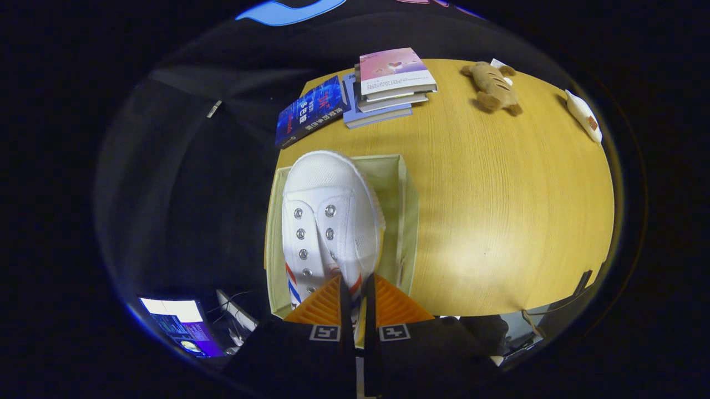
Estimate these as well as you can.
wooden table pixel: (499, 210)
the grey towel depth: Not in view
white canvas shoe (x, y): (327, 216)
depth of pixel (265, 103): 75.9cm
pixel (327, 299) depth (from camera): 10.0cm
